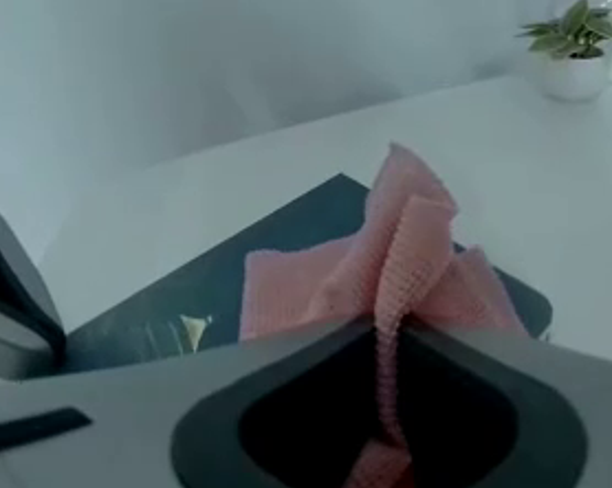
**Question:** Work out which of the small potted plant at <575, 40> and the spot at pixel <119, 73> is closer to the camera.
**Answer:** Between the small potted plant at <575, 40> and the spot at pixel <119, 73>, the one more in the foreground is the small potted plant at <575, 40>.

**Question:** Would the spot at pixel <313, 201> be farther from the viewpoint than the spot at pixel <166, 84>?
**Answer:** No

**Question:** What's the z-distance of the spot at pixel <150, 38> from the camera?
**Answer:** The spot at pixel <150, 38> appears at a camera distance of 32.0 centimetres.

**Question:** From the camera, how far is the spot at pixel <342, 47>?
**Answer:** The spot at pixel <342, 47> sits 33.5 centimetres from the camera.

